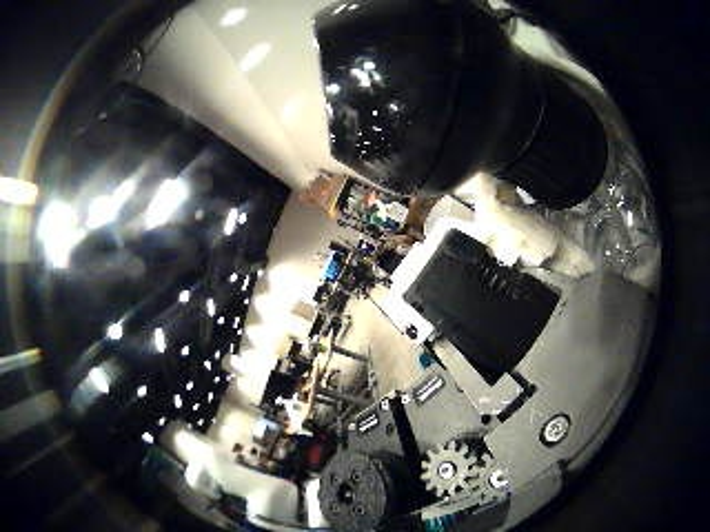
How far does the camera sit from the surface at 300,227 in cm? Roughly is fine. Leave out the unit.
557
I'm trying to tell which is farther from the camera, the surface at 313,293 or the surface at 458,216.
surface at 313,293
How far into the scene is the surface at 373,202, counting from the camera in cm? Roughly is fine. Leave out the unit.
111
Do you think the surface at 211,185 or the surface at 256,249 is closer to the camera?
surface at 211,185
Could you tell me how far apart the surface at 211,185 and the surface at 313,293 really are in cm? Roughly is fine. Leave out the unit.
421
